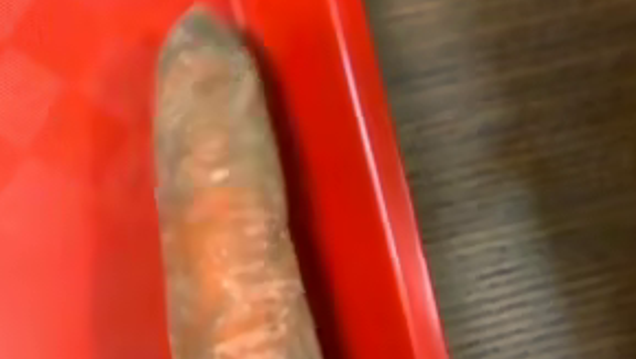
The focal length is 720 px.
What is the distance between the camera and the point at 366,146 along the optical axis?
0.103 metres

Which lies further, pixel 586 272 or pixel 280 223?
pixel 586 272

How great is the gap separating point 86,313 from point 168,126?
33mm

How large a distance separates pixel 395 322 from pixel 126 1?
0.217 feet

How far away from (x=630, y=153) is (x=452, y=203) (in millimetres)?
33

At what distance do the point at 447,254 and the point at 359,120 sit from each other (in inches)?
1.30

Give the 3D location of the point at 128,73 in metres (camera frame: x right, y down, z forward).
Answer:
(-0.031, -0.017, 0.114)

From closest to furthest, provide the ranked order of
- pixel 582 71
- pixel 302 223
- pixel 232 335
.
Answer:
pixel 232 335
pixel 302 223
pixel 582 71

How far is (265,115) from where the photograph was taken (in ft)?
0.346

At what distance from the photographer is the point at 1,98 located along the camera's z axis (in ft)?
0.357

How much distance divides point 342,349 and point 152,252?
3.3 cm

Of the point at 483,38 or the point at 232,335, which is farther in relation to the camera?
the point at 483,38

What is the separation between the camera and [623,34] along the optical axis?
137 millimetres

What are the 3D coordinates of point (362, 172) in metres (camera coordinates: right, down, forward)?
(0.006, -0.001, 0.104)

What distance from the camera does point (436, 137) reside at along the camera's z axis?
0.126 m

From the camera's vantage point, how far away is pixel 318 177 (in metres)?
0.110

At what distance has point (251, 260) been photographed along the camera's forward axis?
95 mm

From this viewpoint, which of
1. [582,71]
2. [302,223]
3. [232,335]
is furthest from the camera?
[582,71]

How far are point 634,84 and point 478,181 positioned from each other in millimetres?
34

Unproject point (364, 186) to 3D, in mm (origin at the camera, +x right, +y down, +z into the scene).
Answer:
(6, 1, 104)

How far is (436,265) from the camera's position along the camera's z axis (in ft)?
0.403

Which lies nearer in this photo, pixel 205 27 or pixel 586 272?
pixel 205 27

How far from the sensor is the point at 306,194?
11.3 centimetres
